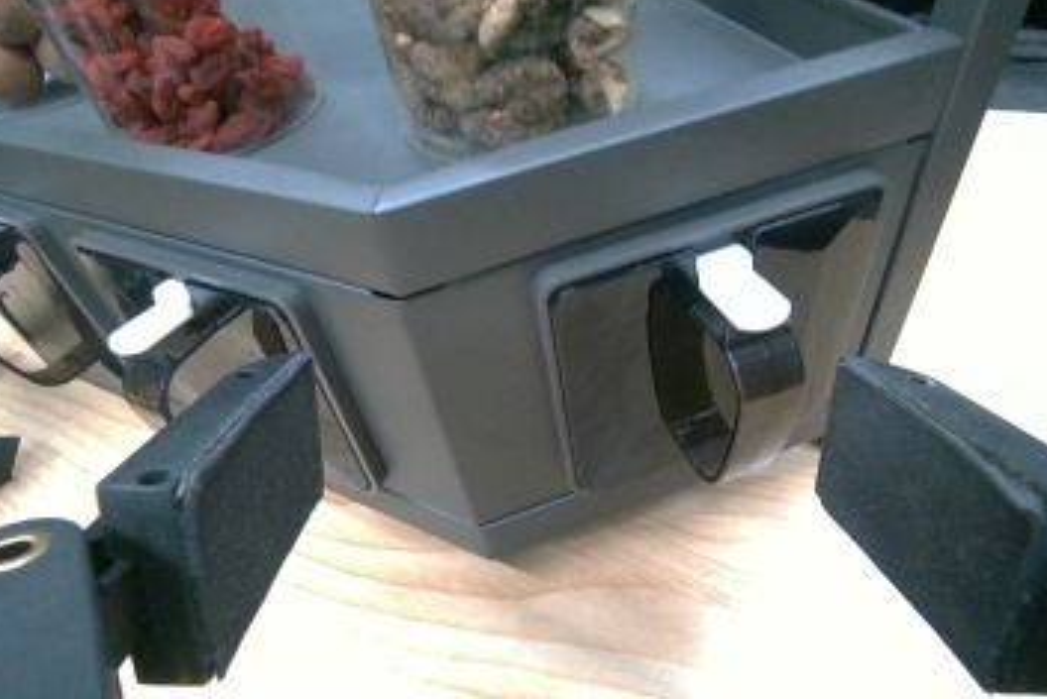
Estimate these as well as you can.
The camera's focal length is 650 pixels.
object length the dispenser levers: 2.3 cm
